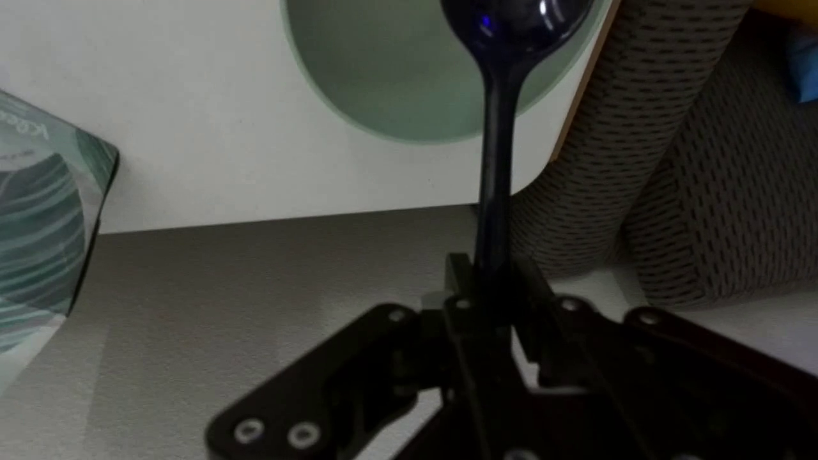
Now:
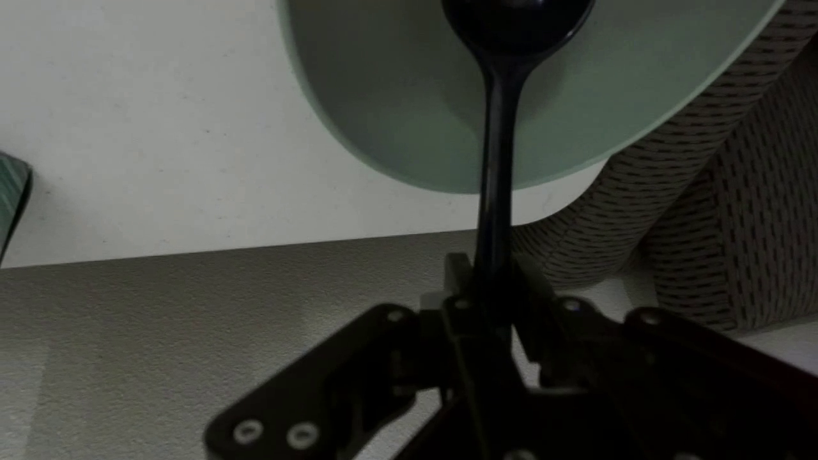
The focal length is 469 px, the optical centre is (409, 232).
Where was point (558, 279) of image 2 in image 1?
[548, 267]
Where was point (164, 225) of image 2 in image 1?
[209, 198]
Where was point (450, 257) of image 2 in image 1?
on the gripper
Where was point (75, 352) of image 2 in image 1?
[129, 333]
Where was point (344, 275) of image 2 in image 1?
[355, 269]
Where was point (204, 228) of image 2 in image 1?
[238, 201]
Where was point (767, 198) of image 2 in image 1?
[722, 179]
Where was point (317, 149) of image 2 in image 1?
[322, 133]
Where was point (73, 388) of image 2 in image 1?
[127, 363]
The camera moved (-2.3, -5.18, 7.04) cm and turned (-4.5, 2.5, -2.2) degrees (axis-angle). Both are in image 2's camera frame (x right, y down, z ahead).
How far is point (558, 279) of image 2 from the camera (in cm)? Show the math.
In image 1: (548, 267)
Lens distortion: small
With the camera's turn undone = (548, 267) rotated by (4.5, -2.5, 2.2) degrees = (525, 235)
Parallax in y = 235 - 279 = -44 px
Pixels from centre = 235 - 232 = 3 px
Depth = (focal length × move down - pixels from centre × move ahead) / parallax = (469 × (-5.18) - 3 × 7.04) / (-44) = (-2429.42 - 21.12) / (-44) = -2450.54 / (-44) = 55.7 cm
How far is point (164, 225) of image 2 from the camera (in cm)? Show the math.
In image 1: (209, 198)
Lens distortion: small
With the camera's turn undone = (209, 198) rotated by (4.5, -2.5, 2.2) degrees = (184, 151)
Parallax in y = 151 - 225 = -74 px
Pixels from centre = 151 - 232 = -81 px
Depth = (focal length × move down - pixels from centre × move ahead) / parallax = (469 × (-5.18) - (-81) × 7.04) / (-74) = (-2429.42 - (-570.24)) / (-74) = -1859.18 / (-74) = 25.1 cm
